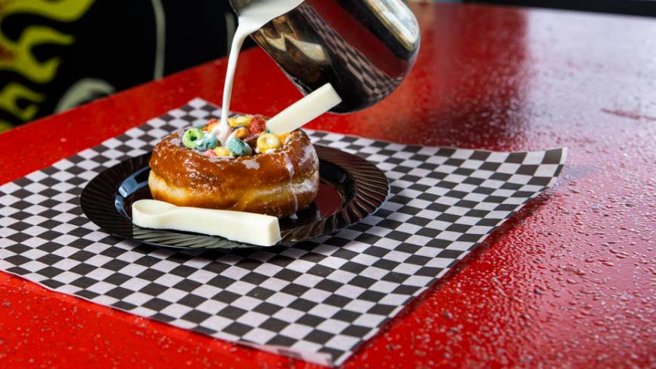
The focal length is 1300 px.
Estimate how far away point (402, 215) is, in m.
0.79
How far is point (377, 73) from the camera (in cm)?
80.5
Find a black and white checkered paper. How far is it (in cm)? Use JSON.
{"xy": [259, 282], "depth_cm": 70.8}
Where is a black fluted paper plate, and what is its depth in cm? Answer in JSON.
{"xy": [313, 221], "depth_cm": 78.1}
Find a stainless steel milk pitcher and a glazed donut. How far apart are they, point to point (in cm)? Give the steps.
Stainless steel milk pitcher: pixel (330, 12), depth ≈ 77.7 cm
Glazed donut: pixel (237, 177), depth ≈ 77.0 cm
Difference across the image ≈ 11.3 cm
Depth difference = 77.7 − 77.0 = 0.7 cm
Distance = √(difference across the image² + depth difference²) = √(11.3² + 0.7²) = 11.3 cm
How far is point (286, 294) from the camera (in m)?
0.69
